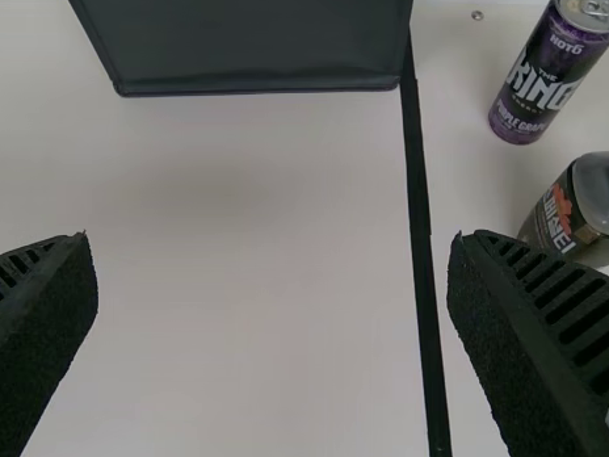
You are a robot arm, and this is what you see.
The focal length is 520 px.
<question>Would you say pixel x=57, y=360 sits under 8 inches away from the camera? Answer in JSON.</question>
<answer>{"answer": true}</answer>
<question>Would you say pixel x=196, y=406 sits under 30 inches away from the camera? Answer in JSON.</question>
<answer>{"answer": true}</answer>
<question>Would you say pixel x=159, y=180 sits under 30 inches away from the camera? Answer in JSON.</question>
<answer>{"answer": true}</answer>
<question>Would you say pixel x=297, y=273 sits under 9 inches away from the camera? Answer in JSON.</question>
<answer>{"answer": false}</answer>
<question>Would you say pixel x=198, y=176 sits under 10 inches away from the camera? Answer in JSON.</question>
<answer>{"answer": false}</answer>
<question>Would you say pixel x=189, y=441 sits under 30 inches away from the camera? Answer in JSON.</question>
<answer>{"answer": true}</answer>
